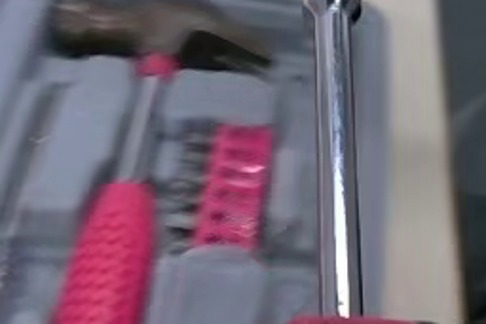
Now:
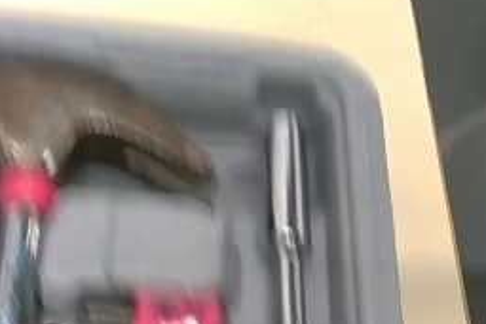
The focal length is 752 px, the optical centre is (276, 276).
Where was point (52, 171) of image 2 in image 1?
[172, 56]
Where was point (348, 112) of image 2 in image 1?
[366, 33]
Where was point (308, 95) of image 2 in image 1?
hidden
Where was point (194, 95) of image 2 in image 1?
[265, 21]
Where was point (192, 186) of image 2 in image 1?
[260, 67]
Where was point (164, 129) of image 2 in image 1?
[243, 37]
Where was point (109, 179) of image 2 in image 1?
[207, 68]
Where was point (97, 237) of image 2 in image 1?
[197, 94]
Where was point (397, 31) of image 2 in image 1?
out of view
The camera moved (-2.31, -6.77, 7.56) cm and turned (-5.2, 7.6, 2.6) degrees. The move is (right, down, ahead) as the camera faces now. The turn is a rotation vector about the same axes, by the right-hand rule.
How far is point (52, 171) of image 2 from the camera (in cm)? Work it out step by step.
Same point in image 1: (172, 56)
Lens distortion: small
With the camera's turn undone = (172, 56) rotated by (5.2, -7.6, -2.6) degrees = (50, -20)
Parallax in y = -20 − 171 = -191 px
Pixels from centre = -20 − 276 = -296 px
Depth = (focal length × move down − pixels from centre × move ahead) ÷ parallax = (752 × (-6.77) − (-296) × 7.56) ÷ (-191) = (-5091.04 − (-2237.76)) ÷ (-191) = -2853.28 ÷ (-191) = 14.9 cm
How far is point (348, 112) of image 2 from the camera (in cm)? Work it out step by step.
Same point in image 1: (366, 33)
Lens distortion: small
With the camera's turn undone = (366, 33) rotated by (5.2, -7.6, -2.6) degrees = (254, -45)
Parallax in y = -45 − 112 = -157 px
Pixels from centre = -45 − 276 = -321 px
Depth = (focal length × move down − pixels from centre × move ahead) ÷ parallax = (752 × (-6.77) − (-321) × 7.56) ÷ (-157) = (-5091.04 − (-2426.76)) ÷ (-157) = -2664.28 ÷ (-157) = 17.0 cm
